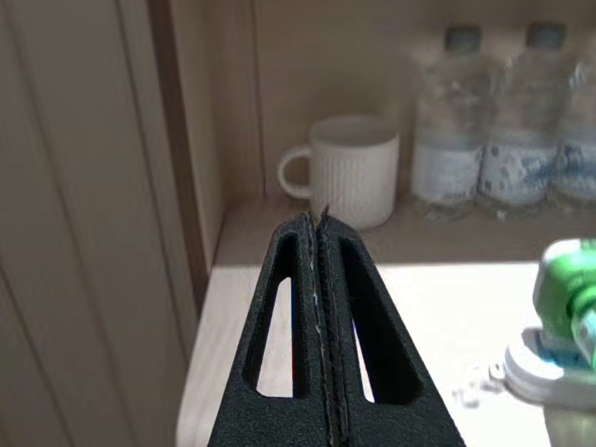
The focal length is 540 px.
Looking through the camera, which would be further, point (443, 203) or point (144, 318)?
point (144, 318)

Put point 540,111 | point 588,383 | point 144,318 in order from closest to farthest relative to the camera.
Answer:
point 588,383, point 540,111, point 144,318

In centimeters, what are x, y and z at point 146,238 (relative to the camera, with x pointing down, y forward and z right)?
(2.1, 72.5, -20.6)

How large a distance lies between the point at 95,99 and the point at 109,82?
28 mm

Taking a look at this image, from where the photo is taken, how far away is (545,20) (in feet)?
1.77

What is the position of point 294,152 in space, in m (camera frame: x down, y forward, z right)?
(-0.071, 0.555, -0.004)

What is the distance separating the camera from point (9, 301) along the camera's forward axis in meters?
0.79

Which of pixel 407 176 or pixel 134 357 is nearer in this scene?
pixel 407 176

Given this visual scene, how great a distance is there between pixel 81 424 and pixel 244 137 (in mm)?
670

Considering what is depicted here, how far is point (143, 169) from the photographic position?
2.199 ft

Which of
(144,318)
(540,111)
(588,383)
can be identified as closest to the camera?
(588,383)

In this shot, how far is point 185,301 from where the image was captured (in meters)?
0.78

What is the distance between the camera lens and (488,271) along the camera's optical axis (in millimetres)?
500

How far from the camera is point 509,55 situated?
55.4 cm

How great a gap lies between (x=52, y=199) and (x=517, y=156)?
0.56 meters

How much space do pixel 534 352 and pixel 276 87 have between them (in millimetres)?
356

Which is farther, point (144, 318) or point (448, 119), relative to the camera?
point (144, 318)

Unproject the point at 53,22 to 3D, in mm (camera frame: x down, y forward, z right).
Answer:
(-217, 583, -265)

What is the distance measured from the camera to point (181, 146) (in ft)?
1.43

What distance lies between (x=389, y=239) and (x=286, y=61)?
0.686 feet

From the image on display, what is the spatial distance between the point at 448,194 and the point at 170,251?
37.5 centimetres

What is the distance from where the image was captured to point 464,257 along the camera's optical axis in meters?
0.52

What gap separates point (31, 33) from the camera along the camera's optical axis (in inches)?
23.17
